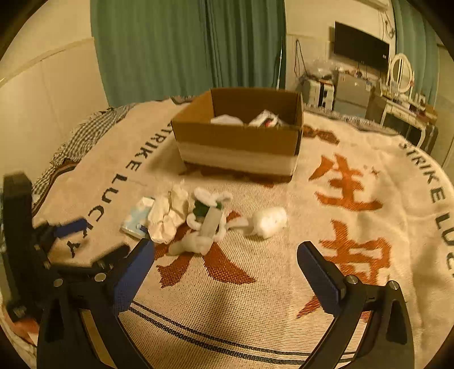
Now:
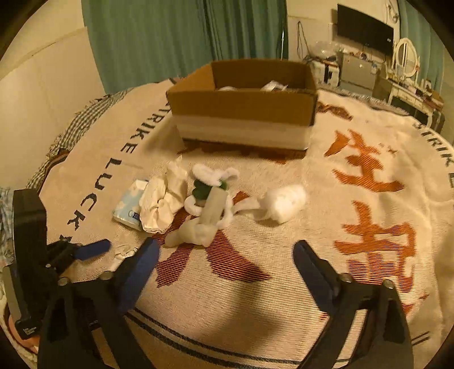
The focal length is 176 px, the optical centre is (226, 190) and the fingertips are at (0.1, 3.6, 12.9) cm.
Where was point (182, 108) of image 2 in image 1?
[184, 136]
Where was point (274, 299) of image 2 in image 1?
[258, 298]
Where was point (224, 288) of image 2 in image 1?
[218, 288]
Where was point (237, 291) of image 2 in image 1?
[228, 290]
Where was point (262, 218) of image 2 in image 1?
[250, 234]
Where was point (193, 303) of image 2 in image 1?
[192, 300]
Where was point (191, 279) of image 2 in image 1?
[191, 280]
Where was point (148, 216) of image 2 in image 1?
[155, 229]
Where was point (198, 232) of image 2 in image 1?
[198, 243]
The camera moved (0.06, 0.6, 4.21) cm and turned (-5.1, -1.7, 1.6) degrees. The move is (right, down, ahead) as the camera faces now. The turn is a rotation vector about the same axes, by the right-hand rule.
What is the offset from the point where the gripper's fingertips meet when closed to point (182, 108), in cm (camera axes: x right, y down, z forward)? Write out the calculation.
Match in image 1: (184, 136)
Lens distortion: too large to triangulate
Depth by eye ~ 23.4 cm
Right of the camera ~ -6.5 cm
Down from the camera ~ -12.1 cm
From the fingertips = (right, down, depth) - fingertips = (-6.5, -12.1, 23.4) - (0.1, 3.6, 12.9) = (-6.6, -15.7, 10.5) cm
Would the fingertips close on that exact spot? no
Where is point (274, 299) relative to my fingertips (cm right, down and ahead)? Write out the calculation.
Match in image 1: (258, 298)
Lens distortion: noticeable, but triangulation still works here
Without the rotation = (258, 298) rotated by (5.1, 1.7, -1.6) degrees = (264, 277)
Shift in y = 277 - 299 = -22 px
Pixels from centre = 277 - 190 = 87 px
Depth = (focal length * move down - pixels from centre * move ahead) / shift = (176 * 0.6 - 87 * 4.21) / (-22) = (105.6 - 366.27) / (-22) = -260.67 / (-22) = 11.8 cm
Right of the camera ~ 3.9 cm
Down from the camera ~ 8.8 cm
From the fingertips = (right, down, depth) - fingertips = (3.9, 8.8, 11.8) - (0.1, 3.6, 12.9) = (3.8, 5.2, -1.1) cm
Would the fingertips close on that exact spot? no
